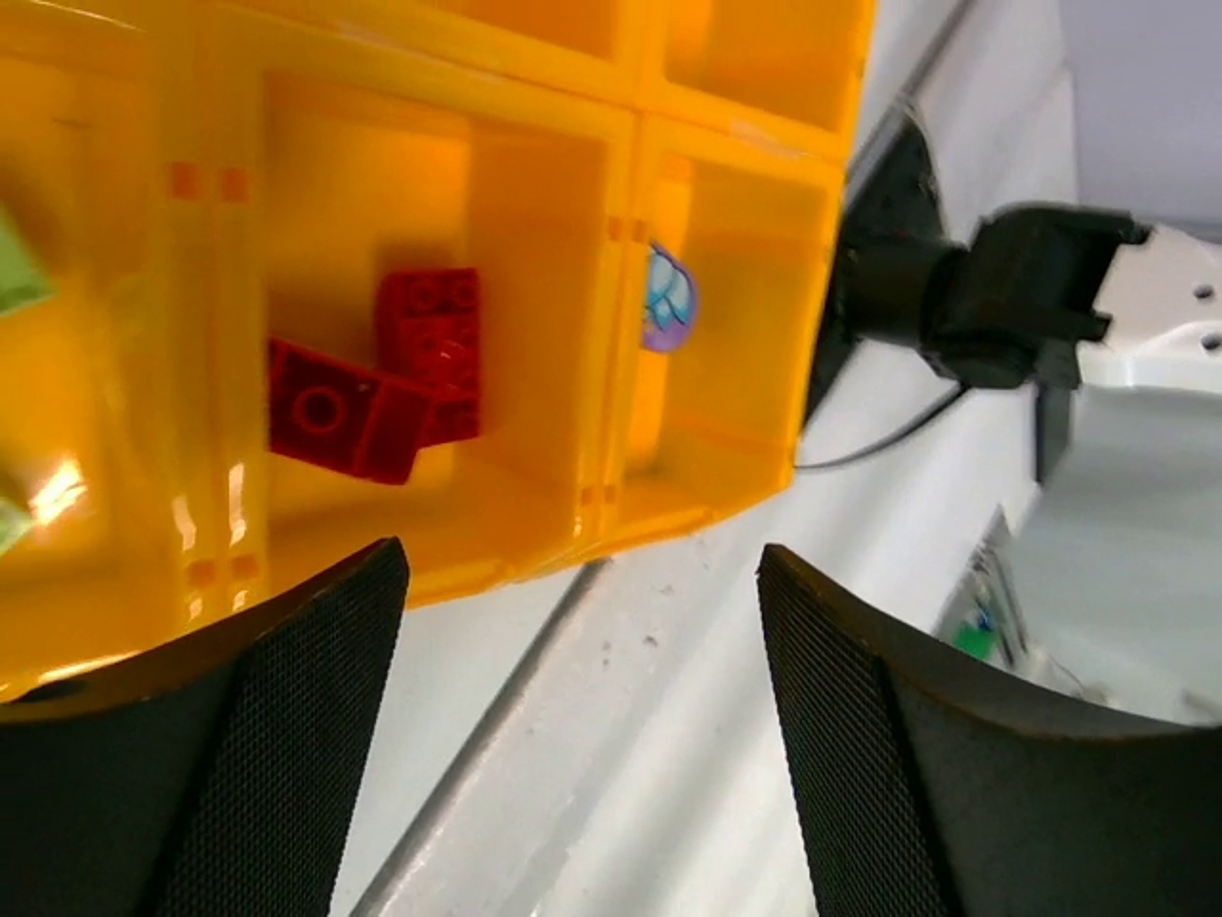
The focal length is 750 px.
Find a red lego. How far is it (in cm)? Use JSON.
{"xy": [346, 419], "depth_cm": 22.1}
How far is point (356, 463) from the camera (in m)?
0.223
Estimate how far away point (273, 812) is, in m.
0.094
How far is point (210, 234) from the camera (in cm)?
15.4
